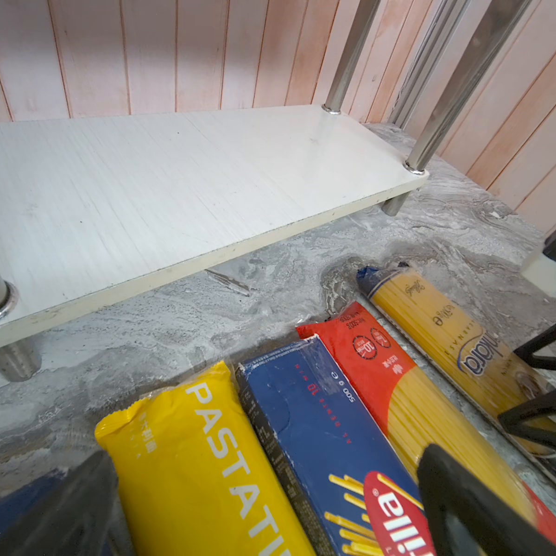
Sideways move to line up with the spaghetti box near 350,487, please. Answer in meters. For the fingers to line up with the spaghetti box, the hand should shift 0.048m right.
Sideways move to line up with the yellow bag near 205,501, please. Answer in meters. For the fingers to line up with the yellow bag near 205,501, the hand should shift 0.031m left.
Compute the distance along the gripper's forward axis from the finger tips to the spaghetti box. Answer in meters. Only counting the approach direction, the spaghetti box is forward of the fingertip plane by 0.046m.
how far up or down should you move the gripper, in its own frame, to line up on the yellow bag near 205,501 in meters? Measured in the wrist cam image, the yellow bag near 205,501's vertical distance from the end effector's aim line is 0.080m down.
How far does the TCP still need to travel forward to reach the level of the yellow bag near 205,501 in meters? Measured along the approach axis, the fingertips are short of the yellow bag near 205,501 by 0.037m.
How much up-down offset separates the spaghetti box from the TCP's approach line in the tool frame in meters? In the end effector frame, the vertical misalignment between the approach axis and the spaghetti box is 0.086m down.
